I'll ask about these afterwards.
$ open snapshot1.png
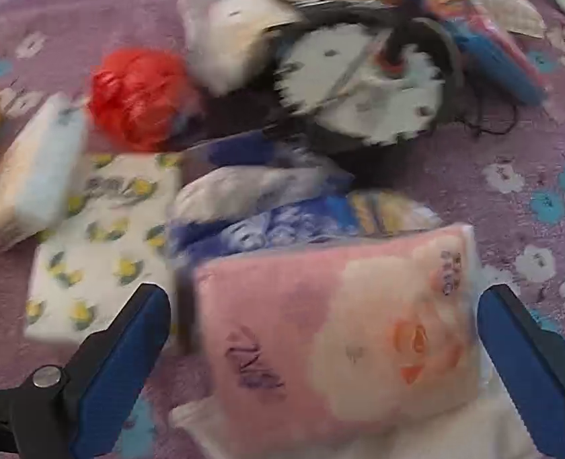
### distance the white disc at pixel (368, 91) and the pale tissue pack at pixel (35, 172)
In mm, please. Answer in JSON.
{"value_mm": 116}

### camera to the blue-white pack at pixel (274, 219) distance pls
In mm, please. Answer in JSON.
{"value_mm": 128}

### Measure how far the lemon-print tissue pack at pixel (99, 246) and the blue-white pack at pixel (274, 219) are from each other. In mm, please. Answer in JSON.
{"value_mm": 60}

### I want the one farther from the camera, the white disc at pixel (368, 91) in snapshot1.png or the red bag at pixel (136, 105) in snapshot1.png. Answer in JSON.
{"value": "red bag"}

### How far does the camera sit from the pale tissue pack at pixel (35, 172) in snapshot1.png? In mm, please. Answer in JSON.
{"value_mm": 121}

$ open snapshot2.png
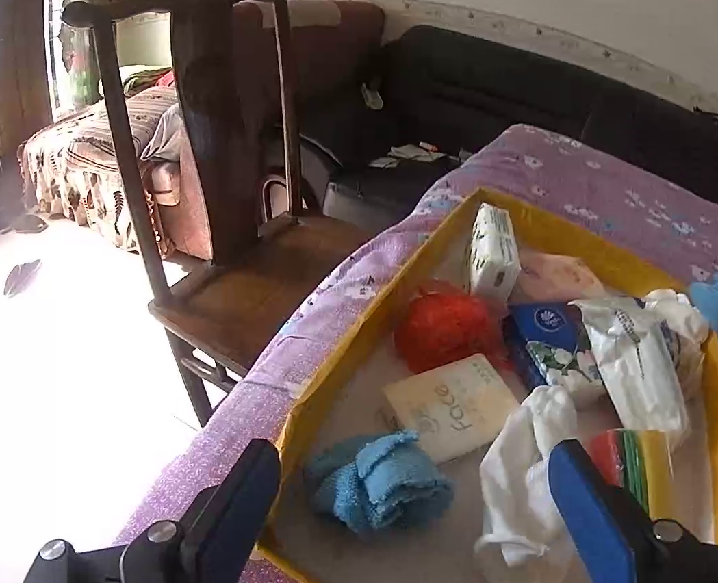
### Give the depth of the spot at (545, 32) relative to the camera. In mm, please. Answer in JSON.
{"value_mm": 1390}

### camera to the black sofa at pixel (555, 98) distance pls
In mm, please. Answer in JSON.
{"value_mm": 1331}

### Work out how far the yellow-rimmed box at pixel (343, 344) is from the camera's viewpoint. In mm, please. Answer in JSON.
{"value_mm": 192}

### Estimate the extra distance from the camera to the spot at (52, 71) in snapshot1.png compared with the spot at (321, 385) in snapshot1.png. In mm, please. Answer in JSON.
{"value_mm": 101}

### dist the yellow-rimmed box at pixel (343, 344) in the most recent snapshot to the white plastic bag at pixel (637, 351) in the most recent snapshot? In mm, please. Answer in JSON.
{"value_mm": 166}

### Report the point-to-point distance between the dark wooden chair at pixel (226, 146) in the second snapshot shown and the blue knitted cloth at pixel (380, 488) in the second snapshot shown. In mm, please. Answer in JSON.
{"value_mm": 676}

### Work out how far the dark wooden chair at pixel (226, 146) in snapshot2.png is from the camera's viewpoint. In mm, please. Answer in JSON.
{"value_mm": 681}

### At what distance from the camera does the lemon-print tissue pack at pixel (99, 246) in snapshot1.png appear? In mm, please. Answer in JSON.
{"value_mm": 131}

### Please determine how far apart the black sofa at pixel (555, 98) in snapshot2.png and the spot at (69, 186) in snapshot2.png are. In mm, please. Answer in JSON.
{"value_mm": 2148}

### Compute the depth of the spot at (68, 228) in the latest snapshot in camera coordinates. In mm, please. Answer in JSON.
{"value_mm": 1756}

